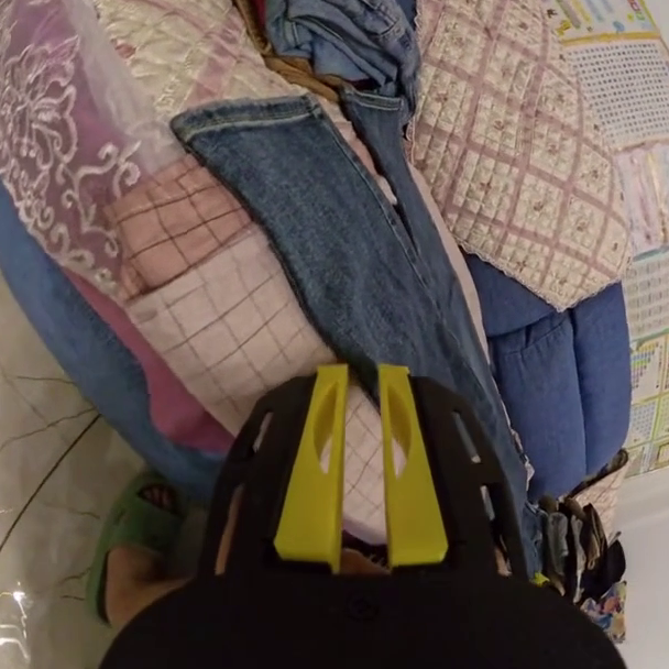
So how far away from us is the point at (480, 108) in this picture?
Approximately 883 millimeters.
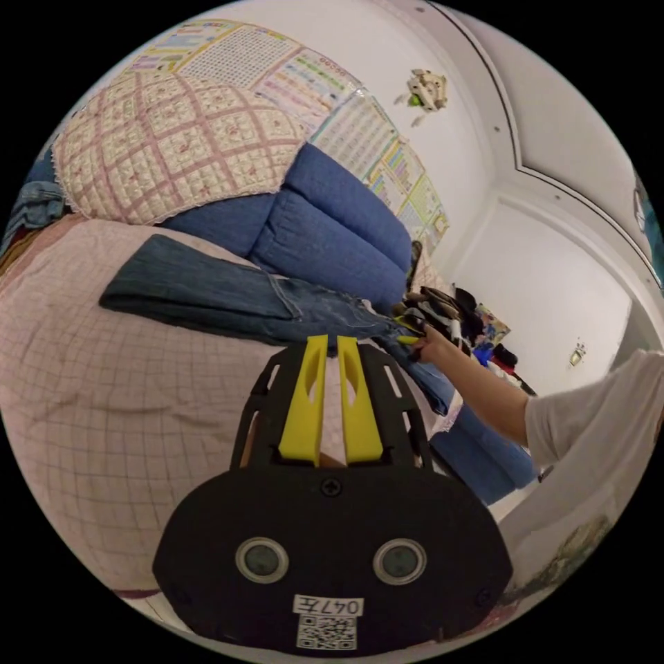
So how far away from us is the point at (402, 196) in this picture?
Approximately 1839 millimeters.
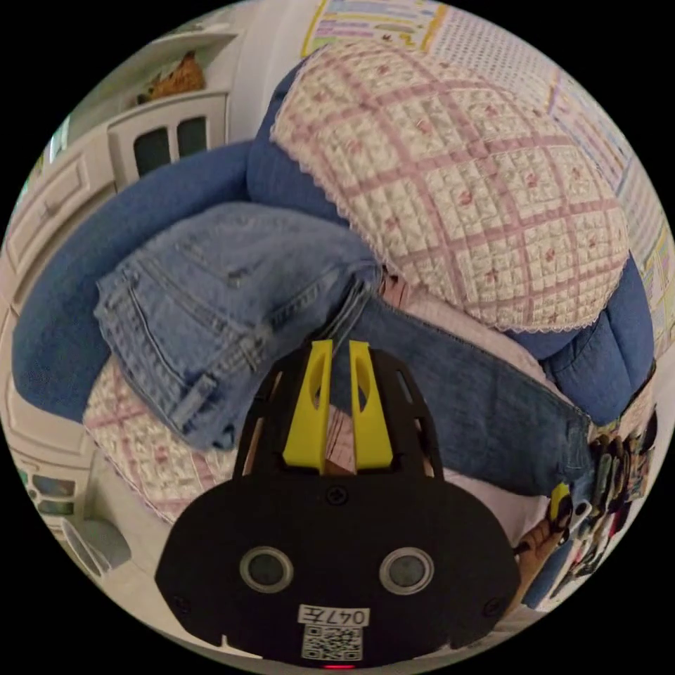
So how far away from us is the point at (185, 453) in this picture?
Approximately 318 millimeters.
